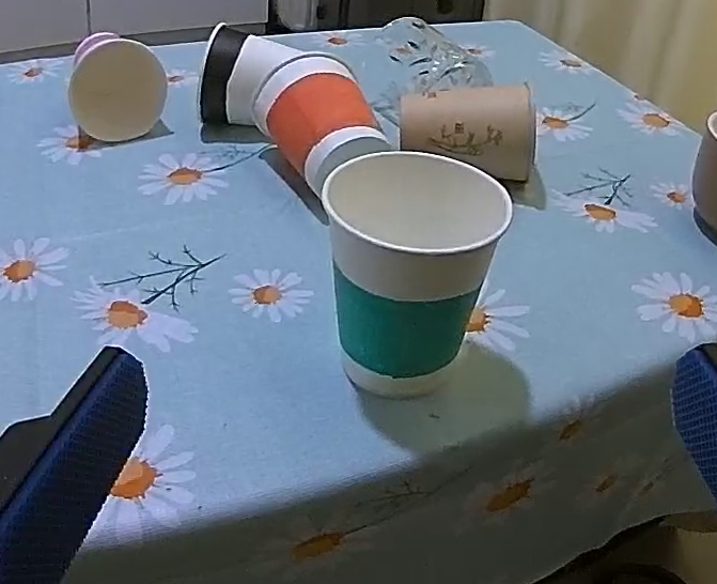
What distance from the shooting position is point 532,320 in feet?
1.121

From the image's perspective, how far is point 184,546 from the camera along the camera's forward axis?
243 millimetres

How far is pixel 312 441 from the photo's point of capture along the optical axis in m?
0.277

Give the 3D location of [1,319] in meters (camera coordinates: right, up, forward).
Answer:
(-0.186, -0.021, 0.310)

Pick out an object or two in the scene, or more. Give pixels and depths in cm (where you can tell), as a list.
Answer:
- brown paper cup (469,131): 40.8 cm
- clear glass (434,60)
- pink-banded cup (115,91): 43.3 cm
- orange-banded cup (321,122): 38.5 cm
- green-banded paper cup (417,279): 24.3 cm
- black-and-white cup (237,74): 43.7 cm

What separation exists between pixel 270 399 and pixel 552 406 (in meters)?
0.128

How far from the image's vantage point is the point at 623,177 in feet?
1.519

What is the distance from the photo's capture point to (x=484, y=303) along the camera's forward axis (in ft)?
1.153

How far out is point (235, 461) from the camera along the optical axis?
0.265 meters

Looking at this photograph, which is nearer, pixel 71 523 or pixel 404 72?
pixel 71 523

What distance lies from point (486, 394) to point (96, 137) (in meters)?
0.326

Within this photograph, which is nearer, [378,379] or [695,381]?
[695,381]

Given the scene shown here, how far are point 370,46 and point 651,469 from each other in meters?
0.470

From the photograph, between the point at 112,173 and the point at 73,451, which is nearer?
the point at 73,451

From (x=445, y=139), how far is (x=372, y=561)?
10.17 inches

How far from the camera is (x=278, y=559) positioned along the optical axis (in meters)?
0.278

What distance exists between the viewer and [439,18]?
1.352 m

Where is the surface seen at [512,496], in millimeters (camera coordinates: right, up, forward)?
(78, -110, 330)
